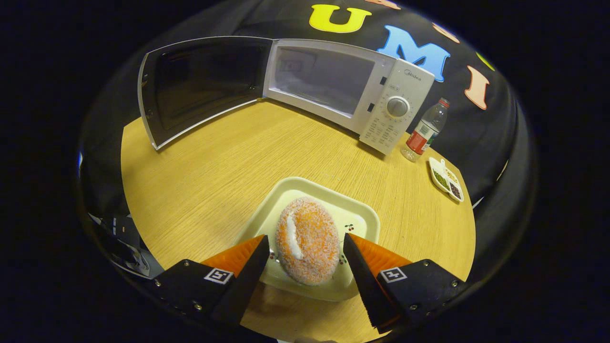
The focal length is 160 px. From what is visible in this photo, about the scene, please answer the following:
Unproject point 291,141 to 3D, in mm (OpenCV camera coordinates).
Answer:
(-27, -71, 277)

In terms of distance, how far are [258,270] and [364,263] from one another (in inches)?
3.35

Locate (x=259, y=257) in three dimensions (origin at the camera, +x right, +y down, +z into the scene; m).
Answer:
(-0.040, 0.080, 0.108)

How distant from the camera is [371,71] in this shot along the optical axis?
226 mm

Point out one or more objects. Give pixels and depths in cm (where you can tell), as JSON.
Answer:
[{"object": "white microwave oven", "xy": [352, 90], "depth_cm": 28.9}, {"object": "clear bottle", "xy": [426, 131]}, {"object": "sugared pastry", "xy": [307, 240]}, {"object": "wooden tabletop", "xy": [215, 176], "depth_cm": 18.4}, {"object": "pale square plate", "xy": [361, 224], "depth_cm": 18.0}]

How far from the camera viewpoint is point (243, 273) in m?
0.074

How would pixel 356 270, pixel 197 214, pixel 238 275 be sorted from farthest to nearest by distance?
pixel 197 214 > pixel 356 270 > pixel 238 275

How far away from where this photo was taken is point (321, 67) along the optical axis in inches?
11.17

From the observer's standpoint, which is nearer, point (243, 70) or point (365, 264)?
point (365, 264)

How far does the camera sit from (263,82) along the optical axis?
0.332 m

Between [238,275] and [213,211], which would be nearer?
[238,275]

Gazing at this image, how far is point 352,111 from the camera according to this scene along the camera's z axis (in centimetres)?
32.2

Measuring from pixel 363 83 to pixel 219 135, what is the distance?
0.323 metres

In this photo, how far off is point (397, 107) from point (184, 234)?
389mm

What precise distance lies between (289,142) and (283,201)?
0.455 feet

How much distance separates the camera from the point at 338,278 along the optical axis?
127 mm

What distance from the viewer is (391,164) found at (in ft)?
1.022

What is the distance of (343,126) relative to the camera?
1.105ft
